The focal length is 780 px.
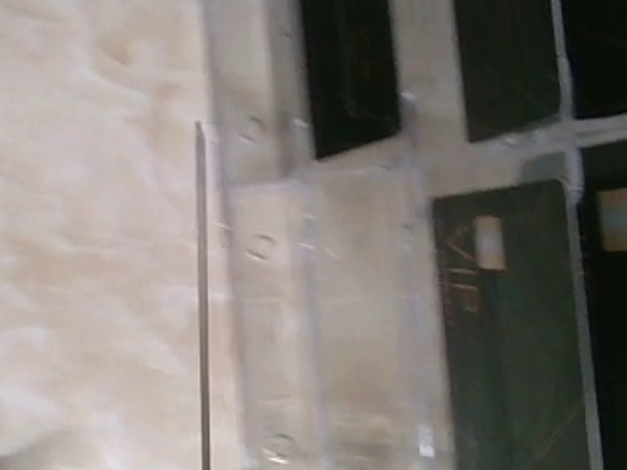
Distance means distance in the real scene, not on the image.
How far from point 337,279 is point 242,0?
91mm

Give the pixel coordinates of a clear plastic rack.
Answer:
[335, 338]

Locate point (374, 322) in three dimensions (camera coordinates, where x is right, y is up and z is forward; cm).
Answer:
(1.8, -2.6, 23.9)

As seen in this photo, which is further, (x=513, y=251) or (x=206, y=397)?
(x=206, y=397)

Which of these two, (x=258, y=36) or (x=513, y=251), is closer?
(x=513, y=251)

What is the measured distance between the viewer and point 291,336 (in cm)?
24.1

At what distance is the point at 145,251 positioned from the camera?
24.4cm

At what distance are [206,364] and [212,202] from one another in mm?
51

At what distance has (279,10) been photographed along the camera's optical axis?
0.785 ft

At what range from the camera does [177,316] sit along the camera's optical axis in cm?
24.4

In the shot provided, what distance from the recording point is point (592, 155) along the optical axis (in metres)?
0.147

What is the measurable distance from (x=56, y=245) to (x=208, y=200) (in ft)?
0.174

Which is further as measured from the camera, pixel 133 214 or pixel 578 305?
pixel 133 214

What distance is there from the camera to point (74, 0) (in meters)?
0.244

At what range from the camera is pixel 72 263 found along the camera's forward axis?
24.6 centimetres

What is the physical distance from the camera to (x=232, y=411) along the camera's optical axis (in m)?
0.243

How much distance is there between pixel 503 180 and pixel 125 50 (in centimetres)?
13.4

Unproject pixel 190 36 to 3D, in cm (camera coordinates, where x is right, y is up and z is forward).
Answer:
(-3.9, 6.3, 24.2)
